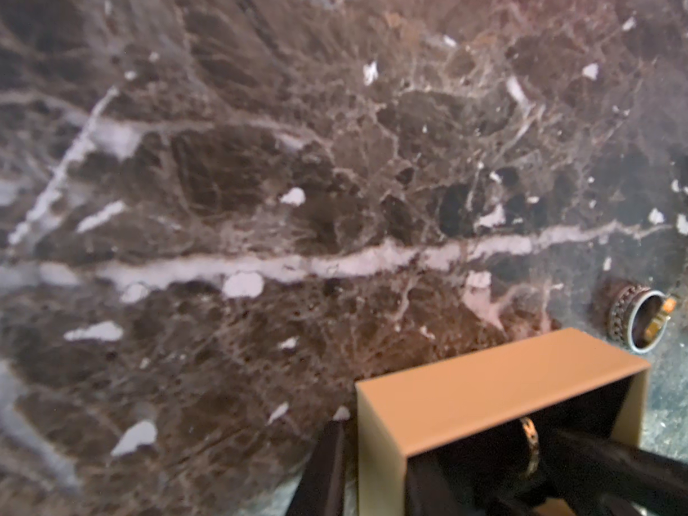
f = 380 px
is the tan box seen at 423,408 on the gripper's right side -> yep
